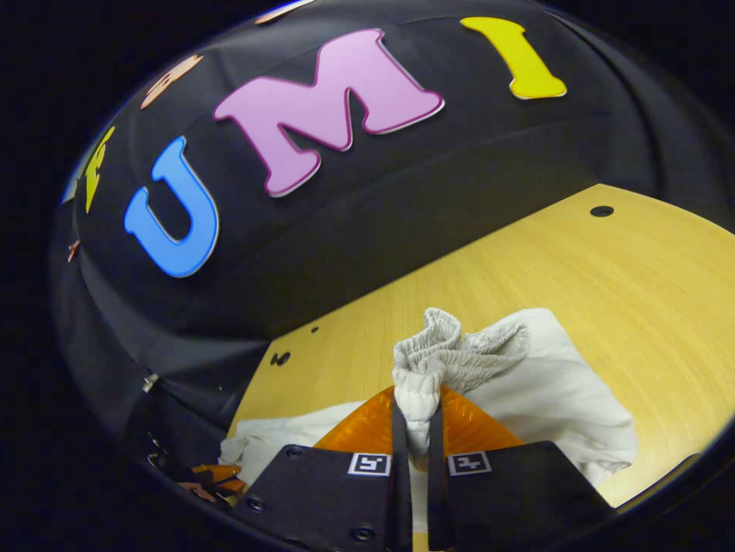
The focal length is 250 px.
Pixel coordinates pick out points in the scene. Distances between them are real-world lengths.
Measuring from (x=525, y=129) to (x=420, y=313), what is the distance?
442 mm

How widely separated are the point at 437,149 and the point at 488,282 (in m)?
0.268

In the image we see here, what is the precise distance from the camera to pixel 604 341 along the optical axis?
0.130 metres

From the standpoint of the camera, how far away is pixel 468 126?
0.328 metres

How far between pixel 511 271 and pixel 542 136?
0.342 meters

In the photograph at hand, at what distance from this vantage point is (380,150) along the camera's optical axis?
360 mm

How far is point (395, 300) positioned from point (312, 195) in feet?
0.835

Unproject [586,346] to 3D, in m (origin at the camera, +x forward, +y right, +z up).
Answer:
(0.141, 0.187, -0.070)

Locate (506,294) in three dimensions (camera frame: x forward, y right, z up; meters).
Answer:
(0.265, 0.170, -0.026)

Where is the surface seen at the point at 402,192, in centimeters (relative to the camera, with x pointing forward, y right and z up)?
(39.9, 5.6, 16.4)

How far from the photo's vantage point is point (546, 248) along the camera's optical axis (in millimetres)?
291

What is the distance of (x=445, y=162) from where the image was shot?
367 mm

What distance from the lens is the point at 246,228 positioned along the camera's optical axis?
17.06 inches

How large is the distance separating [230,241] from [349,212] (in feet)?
0.844

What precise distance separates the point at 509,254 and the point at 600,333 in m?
0.220

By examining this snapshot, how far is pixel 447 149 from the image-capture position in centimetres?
35.4

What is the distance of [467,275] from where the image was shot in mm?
355

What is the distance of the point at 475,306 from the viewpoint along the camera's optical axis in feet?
0.928
